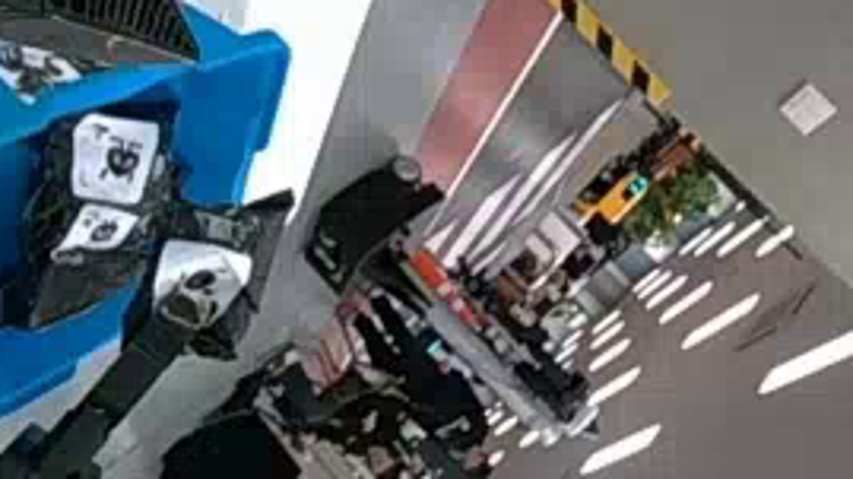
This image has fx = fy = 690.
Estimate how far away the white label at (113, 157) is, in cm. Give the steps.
True size: about 5.5 cm
Edge pixels: (107, 202), (119, 117)
Apparent size = sqrt((119 - 107)^2 + (202 - 117)^2) = 86 px
Depth = focal length * true size / apparent size = 690 * 5.5 / 86 = 44.1 cm
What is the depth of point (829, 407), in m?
3.991
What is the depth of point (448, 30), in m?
2.733
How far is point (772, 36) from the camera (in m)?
2.117
